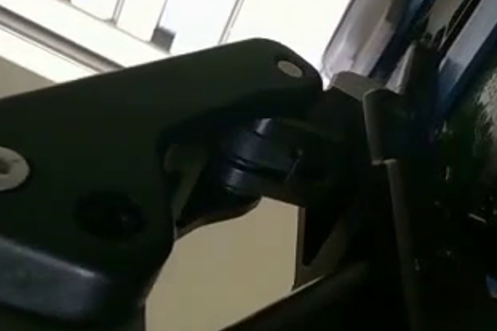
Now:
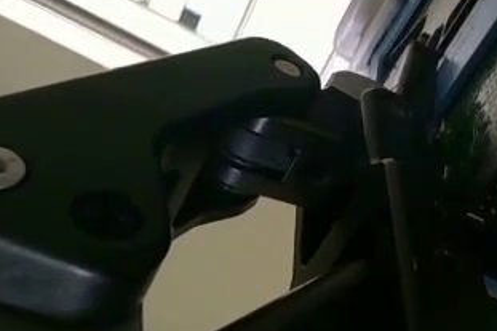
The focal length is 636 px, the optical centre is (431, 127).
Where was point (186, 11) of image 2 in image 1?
[158, 30]
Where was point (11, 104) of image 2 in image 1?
on the gripper
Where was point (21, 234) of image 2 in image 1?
on the gripper
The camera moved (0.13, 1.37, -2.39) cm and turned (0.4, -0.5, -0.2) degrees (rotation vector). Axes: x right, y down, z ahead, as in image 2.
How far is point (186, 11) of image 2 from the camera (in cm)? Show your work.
In image 1: (158, 30)
Lens distortion: small
With the camera's turn undone = (158, 30) rotated by (-0.4, 0.5, 0.2) degrees = (165, 34)
Parallax in y = 34 − 11 = 23 px
Pixels from centre = 34 − 127 = -93 px
Depth = (focal length × move down − pixels from centre × move ahead) ÷ parallax = (636 × 1.37 − (-93) × (-2.39)) ÷ 23 = (871.32 − 222.27) ÷ 23 = 649.05 ÷ 23 = 28.2 cm
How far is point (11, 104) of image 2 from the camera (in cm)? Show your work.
In image 1: it moves with the camera, so can't triangulate
Depth ≈ 7.6 cm
